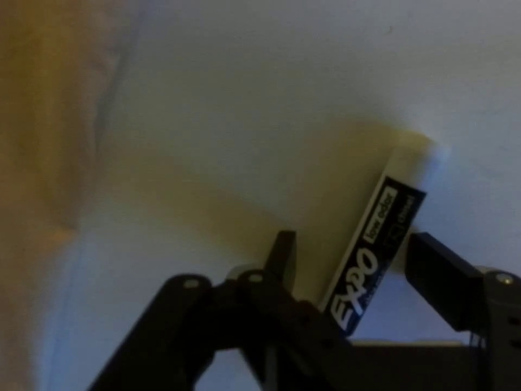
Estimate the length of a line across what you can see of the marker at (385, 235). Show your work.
Actual size ≈ 1.7 cm
Opposite edges: (359, 222), (401, 243)
Size in pixels = √((401 - 359)² + (243 - 222)²) = 47 px
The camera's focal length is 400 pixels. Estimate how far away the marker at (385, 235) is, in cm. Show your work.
Distance = focal length × actual size / size in pixels = 400 × 1.7 / 47 = 14.5 cm
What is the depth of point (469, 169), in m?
0.160
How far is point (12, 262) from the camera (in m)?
0.168
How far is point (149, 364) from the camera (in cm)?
8.7
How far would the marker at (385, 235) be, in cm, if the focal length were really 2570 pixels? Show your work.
Distance = focal length × actual size / size in pixels = 2570 × 1.7 / 47 = 93.0 cm
